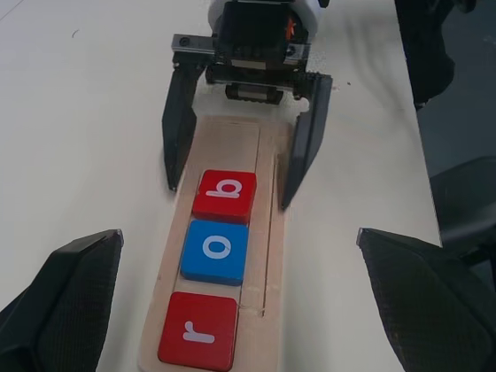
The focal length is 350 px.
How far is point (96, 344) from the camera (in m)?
0.080
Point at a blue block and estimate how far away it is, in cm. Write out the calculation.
Position in the image: (213, 258)
Edges: (184, 248), (245, 256)
Size in the image = √((245 - 184)² + (256 - 248)²) = 62 px
True size ≈ 3.0 cm
Depth = focal length · true size / size in the image = 350 · 3.0 / 62 = 16.9 cm
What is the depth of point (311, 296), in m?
0.166
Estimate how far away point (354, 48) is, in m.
0.283
